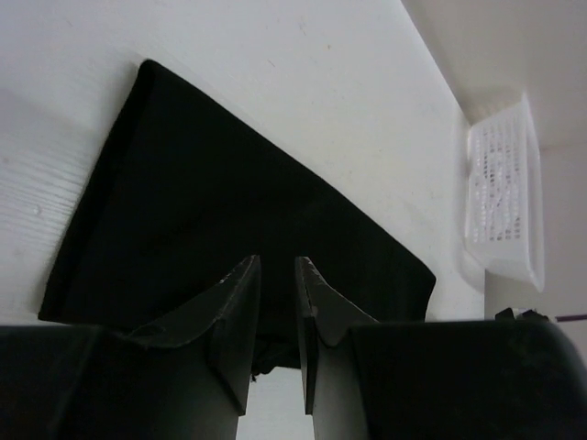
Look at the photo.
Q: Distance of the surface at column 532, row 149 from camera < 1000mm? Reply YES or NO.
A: YES.
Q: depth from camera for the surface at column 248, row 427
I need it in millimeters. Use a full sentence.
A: The photo places the surface at column 248, row 427 at a depth of 255mm.
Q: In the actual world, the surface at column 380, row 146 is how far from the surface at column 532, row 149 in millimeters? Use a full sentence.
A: The distance separating the surface at column 380, row 146 and the surface at column 532, row 149 is roughly 582mm.
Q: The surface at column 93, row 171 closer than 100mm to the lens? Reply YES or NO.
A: NO.
